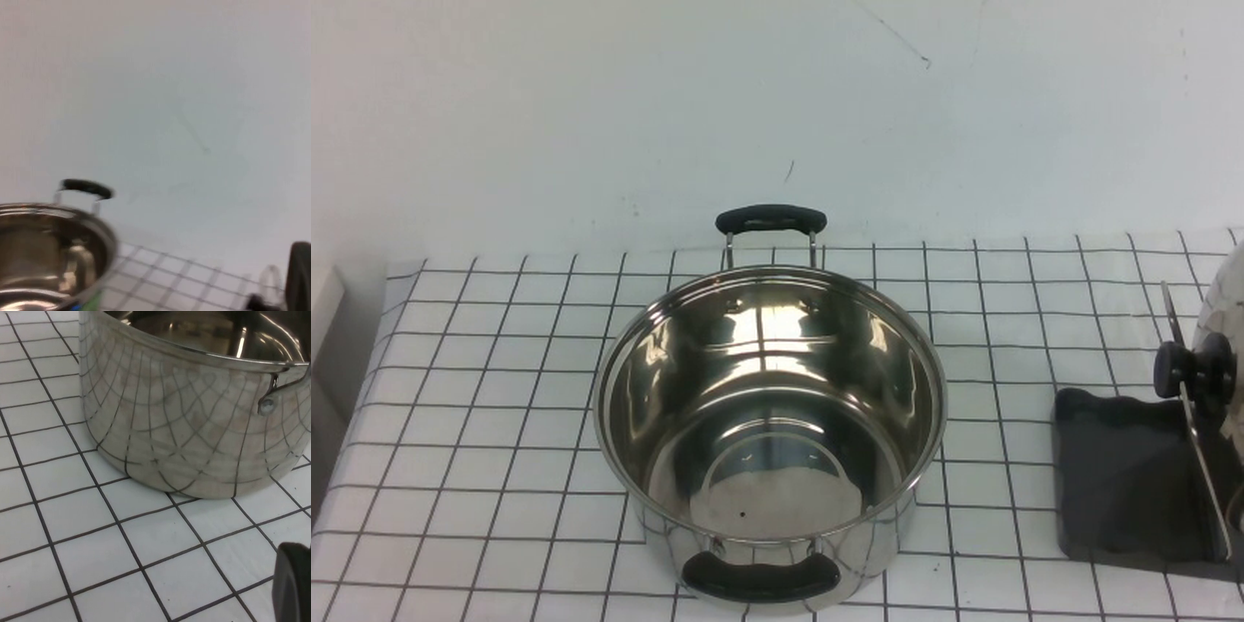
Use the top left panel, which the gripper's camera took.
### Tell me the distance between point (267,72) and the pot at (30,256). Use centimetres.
Close to 38.9 centimetres.

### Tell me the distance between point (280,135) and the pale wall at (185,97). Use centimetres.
Close to 14.1 centimetres.

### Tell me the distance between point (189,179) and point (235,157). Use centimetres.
Close to 8.3 centimetres.

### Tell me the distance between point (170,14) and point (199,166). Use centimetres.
Close to 21.6 centimetres.

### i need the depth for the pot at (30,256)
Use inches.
About 20.5 inches.

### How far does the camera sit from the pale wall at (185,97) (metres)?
I'd estimate 0.557 metres.

